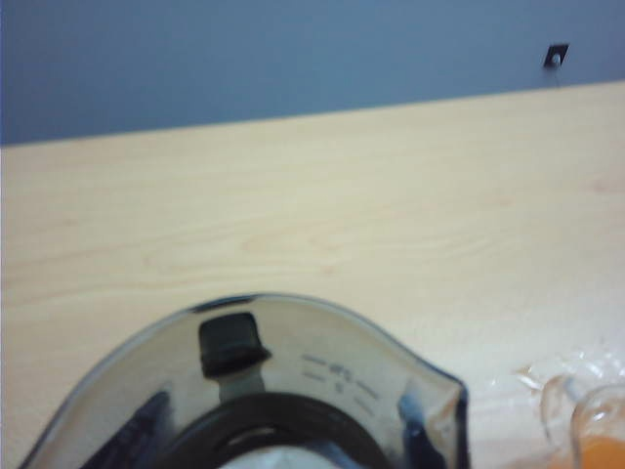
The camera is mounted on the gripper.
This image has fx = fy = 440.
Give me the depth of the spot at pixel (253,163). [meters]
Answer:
0.406 m
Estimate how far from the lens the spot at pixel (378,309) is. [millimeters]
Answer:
279 mm
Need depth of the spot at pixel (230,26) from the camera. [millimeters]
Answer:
998 mm
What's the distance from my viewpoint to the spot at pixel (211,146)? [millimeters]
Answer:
428 mm
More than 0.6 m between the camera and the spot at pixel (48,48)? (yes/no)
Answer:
yes
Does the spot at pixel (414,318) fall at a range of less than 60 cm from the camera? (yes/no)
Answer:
yes
